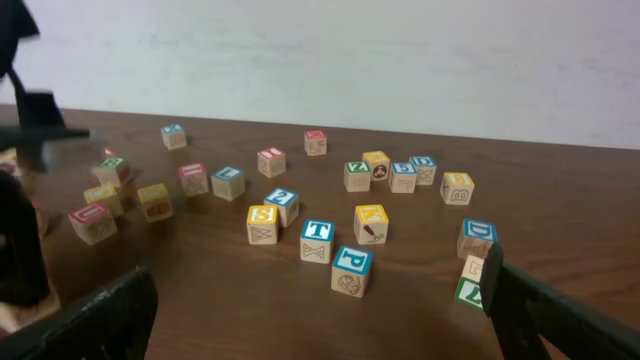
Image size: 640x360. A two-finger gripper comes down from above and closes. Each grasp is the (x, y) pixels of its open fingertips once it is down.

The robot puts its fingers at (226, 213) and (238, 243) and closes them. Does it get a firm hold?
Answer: No

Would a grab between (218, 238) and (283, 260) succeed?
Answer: No

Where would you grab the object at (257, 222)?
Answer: [[244, 212], [304, 231]]

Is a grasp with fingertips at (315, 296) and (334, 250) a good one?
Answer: No

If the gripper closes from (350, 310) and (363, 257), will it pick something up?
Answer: Yes

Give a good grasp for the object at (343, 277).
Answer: [[313, 272], [388, 286]]

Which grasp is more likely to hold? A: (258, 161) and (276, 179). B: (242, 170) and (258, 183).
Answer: A

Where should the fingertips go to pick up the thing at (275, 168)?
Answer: [[246, 164], [299, 172]]

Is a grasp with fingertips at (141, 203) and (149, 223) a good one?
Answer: Yes

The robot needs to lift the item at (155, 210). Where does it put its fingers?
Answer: [[134, 216], [179, 202]]

